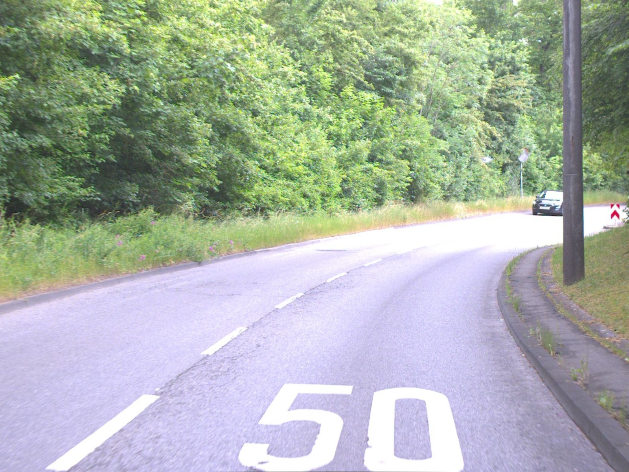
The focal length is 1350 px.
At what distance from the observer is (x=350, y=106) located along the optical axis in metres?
54.3

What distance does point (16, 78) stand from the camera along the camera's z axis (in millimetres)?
21804

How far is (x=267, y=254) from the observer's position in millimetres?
35438

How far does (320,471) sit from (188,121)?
23.5 m

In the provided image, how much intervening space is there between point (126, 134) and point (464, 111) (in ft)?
167

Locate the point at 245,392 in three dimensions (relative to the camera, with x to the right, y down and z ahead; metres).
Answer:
(-0.60, 1.33, 11.58)

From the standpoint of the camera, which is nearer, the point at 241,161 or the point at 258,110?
the point at 258,110

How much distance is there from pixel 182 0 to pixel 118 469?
2250 cm

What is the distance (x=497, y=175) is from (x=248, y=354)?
59690 millimetres

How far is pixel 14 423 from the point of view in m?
9.55

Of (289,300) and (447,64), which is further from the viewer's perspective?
(447,64)

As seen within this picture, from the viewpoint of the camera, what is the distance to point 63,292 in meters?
20.2

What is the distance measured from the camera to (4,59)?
841 inches

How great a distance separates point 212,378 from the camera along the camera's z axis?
12.5 m

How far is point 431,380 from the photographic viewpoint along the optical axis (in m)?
12.5

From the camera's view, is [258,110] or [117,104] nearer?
[117,104]

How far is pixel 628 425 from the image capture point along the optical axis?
30.1 ft

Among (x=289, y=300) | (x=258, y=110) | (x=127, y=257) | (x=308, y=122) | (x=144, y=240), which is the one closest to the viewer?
(x=289, y=300)

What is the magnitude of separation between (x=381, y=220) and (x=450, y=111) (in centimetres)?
1901

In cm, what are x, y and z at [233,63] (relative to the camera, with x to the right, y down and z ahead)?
(-177, -375, 2958)

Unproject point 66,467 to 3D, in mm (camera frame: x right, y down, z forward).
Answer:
(-1478, 1367, 8023)

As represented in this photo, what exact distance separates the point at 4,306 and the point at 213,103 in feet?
61.9

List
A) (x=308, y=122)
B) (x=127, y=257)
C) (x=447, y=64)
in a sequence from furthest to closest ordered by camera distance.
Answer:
(x=447, y=64)
(x=308, y=122)
(x=127, y=257)
